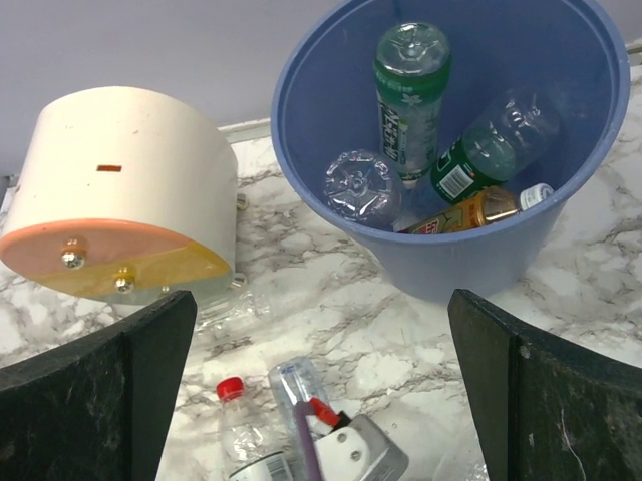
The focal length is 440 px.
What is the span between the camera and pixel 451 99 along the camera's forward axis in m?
0.44

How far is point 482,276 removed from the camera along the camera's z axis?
0.38m

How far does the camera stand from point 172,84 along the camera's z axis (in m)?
0.66

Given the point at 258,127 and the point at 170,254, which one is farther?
the point at 258,127

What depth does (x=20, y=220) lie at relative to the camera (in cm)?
42.1

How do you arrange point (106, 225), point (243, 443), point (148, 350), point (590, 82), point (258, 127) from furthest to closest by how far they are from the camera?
point (258, 127)
point (243, 443)
point (106, 225)
point (590, 82)
point (148, 350)

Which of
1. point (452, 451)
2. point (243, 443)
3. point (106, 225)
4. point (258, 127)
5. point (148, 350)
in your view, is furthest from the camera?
point (258, 127)

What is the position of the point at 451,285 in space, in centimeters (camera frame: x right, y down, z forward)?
(12.1, 4.1, 39.6)

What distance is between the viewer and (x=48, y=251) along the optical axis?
43.8 centimetres

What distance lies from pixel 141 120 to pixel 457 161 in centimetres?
32.5

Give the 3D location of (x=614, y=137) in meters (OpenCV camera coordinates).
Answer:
(0.172, -0.060, 0.246)

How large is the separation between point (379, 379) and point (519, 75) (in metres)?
0.35

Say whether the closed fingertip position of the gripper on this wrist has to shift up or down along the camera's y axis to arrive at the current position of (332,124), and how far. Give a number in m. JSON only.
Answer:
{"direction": "up", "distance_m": 0.127}

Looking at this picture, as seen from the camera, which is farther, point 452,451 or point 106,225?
point 452,451

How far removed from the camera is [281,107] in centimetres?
34.4

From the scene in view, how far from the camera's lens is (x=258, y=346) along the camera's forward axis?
1.869ft

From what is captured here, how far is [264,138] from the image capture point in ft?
2.31

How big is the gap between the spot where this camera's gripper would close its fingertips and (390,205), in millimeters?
209

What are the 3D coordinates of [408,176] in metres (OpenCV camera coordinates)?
(0.097, -0.070, 0.475)

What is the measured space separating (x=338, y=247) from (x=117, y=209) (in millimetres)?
280

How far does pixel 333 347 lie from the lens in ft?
1.76

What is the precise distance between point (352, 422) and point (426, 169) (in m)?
0.29

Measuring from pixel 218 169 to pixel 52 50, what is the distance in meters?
0.31

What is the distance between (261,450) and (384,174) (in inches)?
14.60

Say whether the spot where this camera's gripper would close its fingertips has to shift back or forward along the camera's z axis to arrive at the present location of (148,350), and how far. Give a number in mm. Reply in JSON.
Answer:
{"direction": "back", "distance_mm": 35}

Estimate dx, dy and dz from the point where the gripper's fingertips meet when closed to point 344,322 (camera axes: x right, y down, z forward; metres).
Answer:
(0.031, 0.083, 0.396)

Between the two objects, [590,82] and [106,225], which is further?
[106,225]
